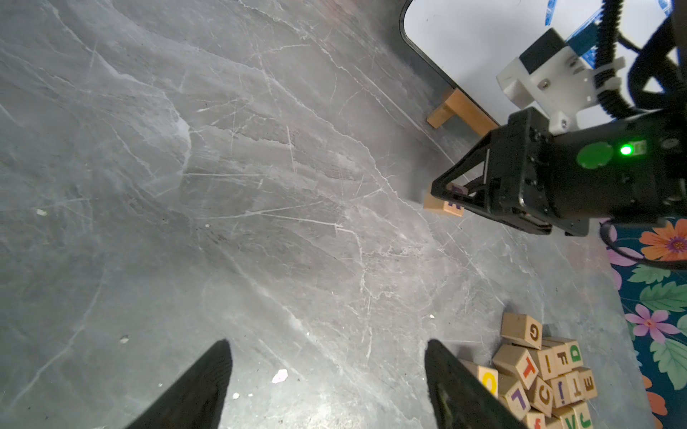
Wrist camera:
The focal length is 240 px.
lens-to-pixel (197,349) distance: 187 millimeters
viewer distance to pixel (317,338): 223 millimeters
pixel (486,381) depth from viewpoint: 72 millimeters
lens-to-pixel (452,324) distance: 284 millimeters
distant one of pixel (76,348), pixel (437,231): pixel (437,231)
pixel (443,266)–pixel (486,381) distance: 246 millimeters
